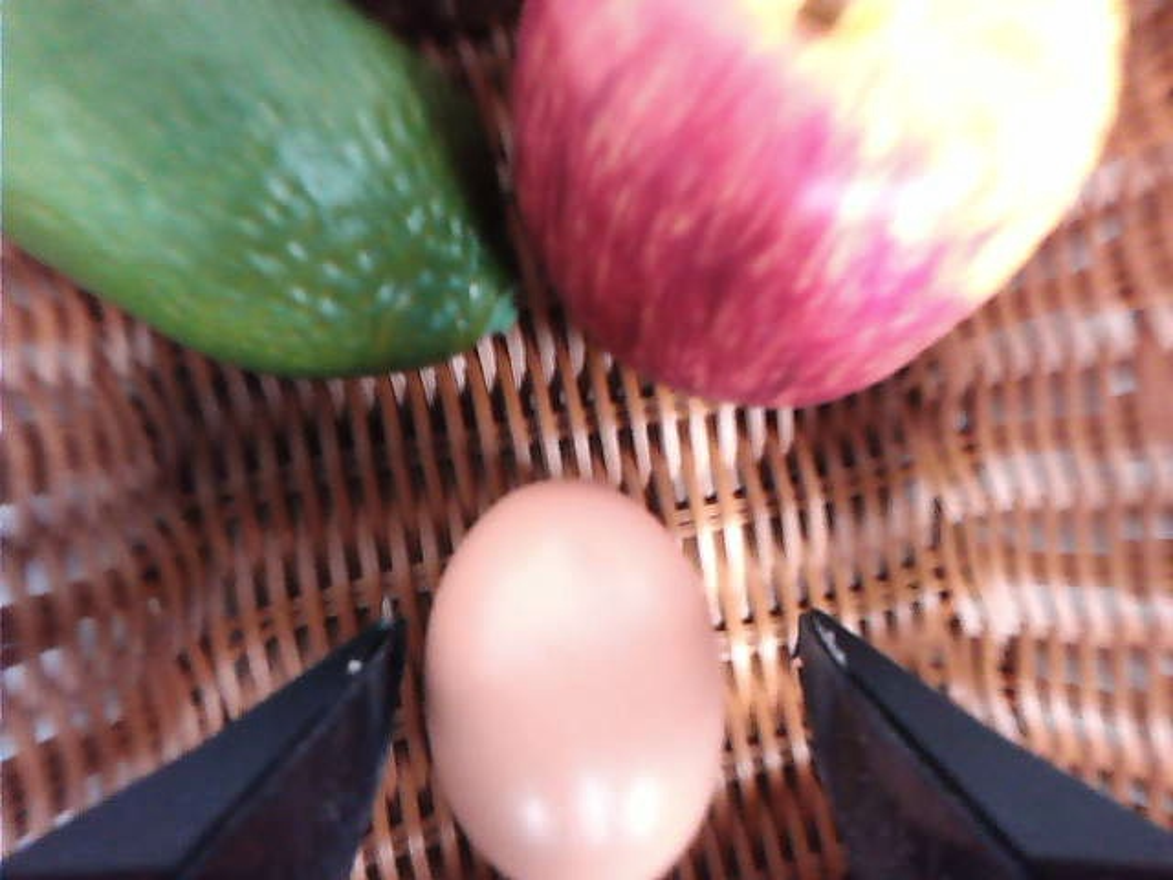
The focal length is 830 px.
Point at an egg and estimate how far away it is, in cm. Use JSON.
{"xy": [576, 688], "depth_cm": 10.8}
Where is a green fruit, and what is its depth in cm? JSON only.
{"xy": [250, 173], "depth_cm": 9.3}
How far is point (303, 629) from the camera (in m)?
0.144
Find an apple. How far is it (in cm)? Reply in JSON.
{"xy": [776, 191], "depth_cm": 8.0}
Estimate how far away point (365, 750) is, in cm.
10.6
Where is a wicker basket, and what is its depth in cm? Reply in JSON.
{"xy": [209, 521], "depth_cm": 14.0}
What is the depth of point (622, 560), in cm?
11.3
